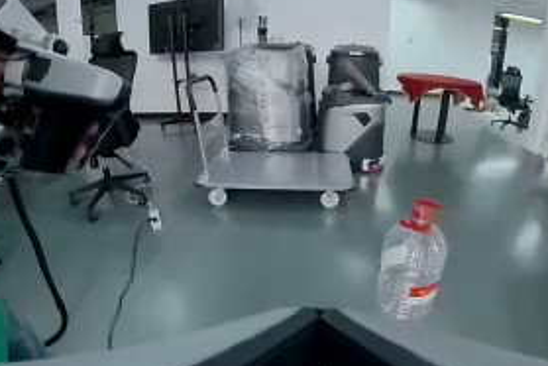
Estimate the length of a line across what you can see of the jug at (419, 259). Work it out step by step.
True span ≈ 23.3 cm
Edge pixels: (382, 254), (444, 264)
Span in the image = √((444 − 382)² + (264 − 254)²) = 63 px
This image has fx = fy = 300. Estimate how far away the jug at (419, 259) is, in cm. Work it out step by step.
Depth = focal length × true span / span in the image = 300 × 23.3 / 63 = 111.0 cm
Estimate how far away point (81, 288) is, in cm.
122.2
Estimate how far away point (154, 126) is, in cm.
391.5
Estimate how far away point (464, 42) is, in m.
5.88
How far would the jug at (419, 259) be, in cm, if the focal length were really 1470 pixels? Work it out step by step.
Depth = focal length × true span / span in the image = 1470 × 23.3 / 63 = 543.7 cm
